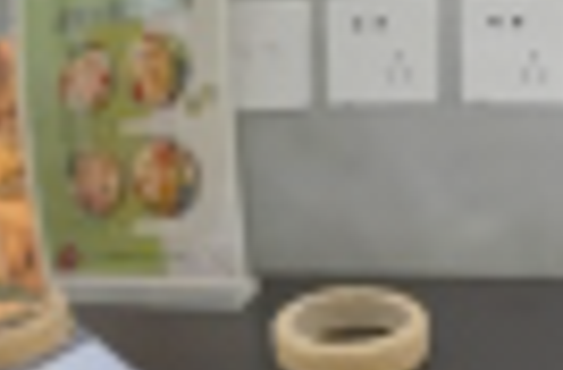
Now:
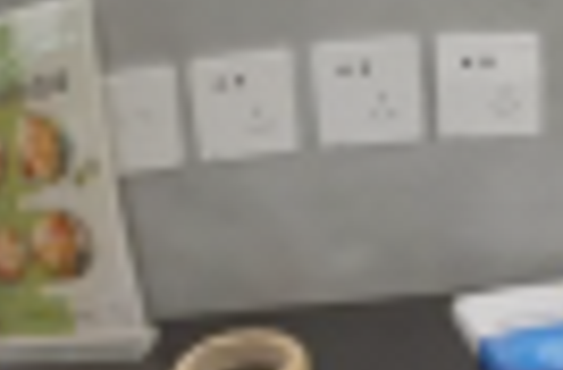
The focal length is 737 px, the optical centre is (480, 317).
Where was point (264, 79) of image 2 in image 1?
[407, 23]
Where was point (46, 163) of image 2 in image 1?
[158, 87]
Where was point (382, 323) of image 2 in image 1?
[508, 300]
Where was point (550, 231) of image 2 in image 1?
out of view
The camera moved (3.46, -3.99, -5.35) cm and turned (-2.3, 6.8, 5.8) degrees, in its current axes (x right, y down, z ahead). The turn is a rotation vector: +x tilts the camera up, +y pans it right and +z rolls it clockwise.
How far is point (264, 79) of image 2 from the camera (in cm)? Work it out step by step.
Same point in image 1: (407, 23)
Lens distortion: too large to triangulate
Depth by eye ~ 56.3 cm
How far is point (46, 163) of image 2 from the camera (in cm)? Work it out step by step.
Same point in image 1: (158, 87)
Lens distortion: too large to triangulate
Depth by eye ~ 51.5 cm
